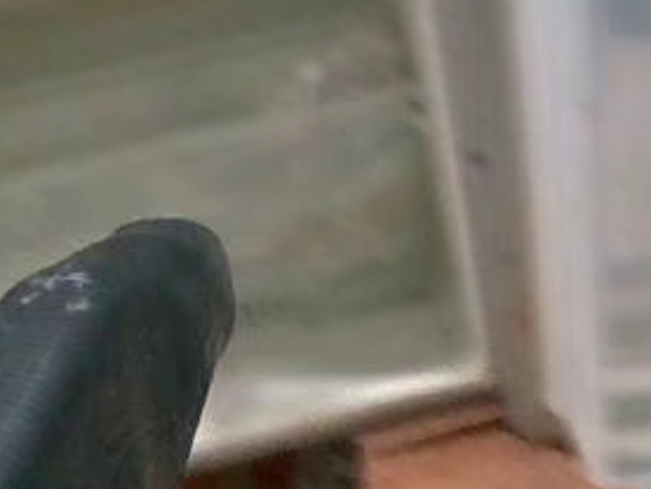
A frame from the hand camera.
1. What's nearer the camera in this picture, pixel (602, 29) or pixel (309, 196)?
pixel (602, 29)
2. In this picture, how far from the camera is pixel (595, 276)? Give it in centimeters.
47.0
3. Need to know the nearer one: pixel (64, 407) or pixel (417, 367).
pixel (64, 407)
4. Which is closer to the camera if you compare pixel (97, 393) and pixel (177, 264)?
pixel (97, 393)
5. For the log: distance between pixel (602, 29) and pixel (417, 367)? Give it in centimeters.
42.7
